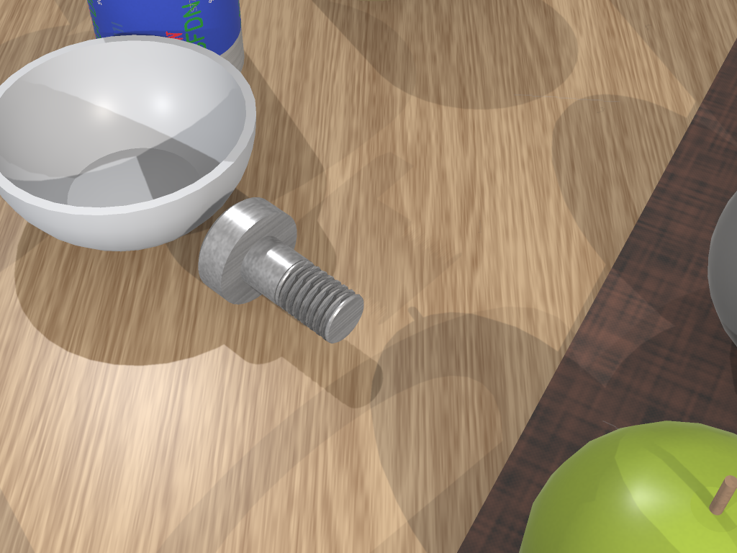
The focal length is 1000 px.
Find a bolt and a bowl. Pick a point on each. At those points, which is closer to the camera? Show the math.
Bolt: pixel (274, 269), depth ≈ 27.5 cm
Bowl: pixel (124, 140), depth ≈ 33.3 cm
Depths: 27.5 < 33.3
Answer: bolt
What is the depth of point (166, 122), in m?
0.33
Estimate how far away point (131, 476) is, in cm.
25.7
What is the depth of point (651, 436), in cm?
20.1
